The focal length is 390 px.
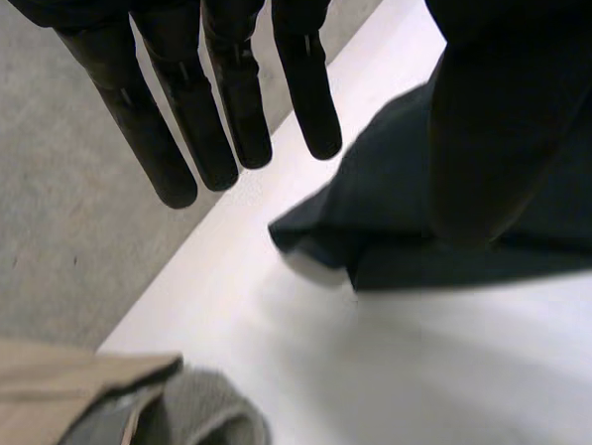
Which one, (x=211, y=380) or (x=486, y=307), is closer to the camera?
(x=486, y=307)

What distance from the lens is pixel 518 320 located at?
0.555 feet

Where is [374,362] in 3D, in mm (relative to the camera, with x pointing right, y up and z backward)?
(41, -73, -203)

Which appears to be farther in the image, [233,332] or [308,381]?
[233,332]

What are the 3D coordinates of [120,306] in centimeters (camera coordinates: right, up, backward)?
(-24.9, -11.9, -54.9)

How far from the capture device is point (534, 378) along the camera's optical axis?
14.9cm

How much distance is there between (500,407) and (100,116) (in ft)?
1.834

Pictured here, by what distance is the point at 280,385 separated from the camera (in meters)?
0.236

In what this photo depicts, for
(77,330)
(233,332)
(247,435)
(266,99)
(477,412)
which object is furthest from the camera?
(266,99)

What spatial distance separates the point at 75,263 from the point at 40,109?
7.99 inches

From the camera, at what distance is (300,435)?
202 millimetres

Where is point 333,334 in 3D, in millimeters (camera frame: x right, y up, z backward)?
(23, -68, -236)

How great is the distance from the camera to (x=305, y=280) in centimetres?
29.3

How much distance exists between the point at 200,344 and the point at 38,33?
45.0 centimetres

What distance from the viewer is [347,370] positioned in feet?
0.690

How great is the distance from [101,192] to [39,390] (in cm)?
38.2

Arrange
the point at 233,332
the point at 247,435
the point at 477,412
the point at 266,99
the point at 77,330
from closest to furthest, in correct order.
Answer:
the point at 477,412
the point at 247,435
the point at 233,332
the point at 77,330
the point at 266,99

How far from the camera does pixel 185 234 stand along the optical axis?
23.52 inches

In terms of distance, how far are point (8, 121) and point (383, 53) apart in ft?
1.621

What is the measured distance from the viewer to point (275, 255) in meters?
0.354

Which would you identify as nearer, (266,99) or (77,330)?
(77,330)

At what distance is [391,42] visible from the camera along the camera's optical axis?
555 mm

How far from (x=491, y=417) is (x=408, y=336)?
0.056 m
